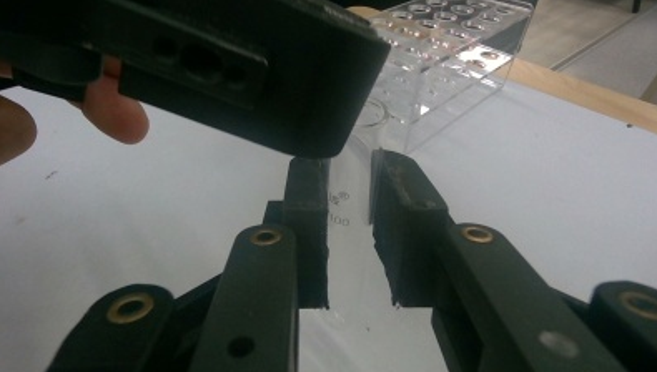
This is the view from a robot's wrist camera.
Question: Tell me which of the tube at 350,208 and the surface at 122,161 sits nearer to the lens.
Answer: the tube at 350,208

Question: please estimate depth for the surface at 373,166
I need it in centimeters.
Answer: 8.8 cm

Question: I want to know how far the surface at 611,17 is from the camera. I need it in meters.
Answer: 2.427 m

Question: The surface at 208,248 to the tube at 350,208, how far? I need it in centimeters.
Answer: 14.1 cm

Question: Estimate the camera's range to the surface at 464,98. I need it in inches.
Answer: 12.1 in

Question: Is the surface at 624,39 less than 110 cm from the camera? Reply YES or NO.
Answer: NO

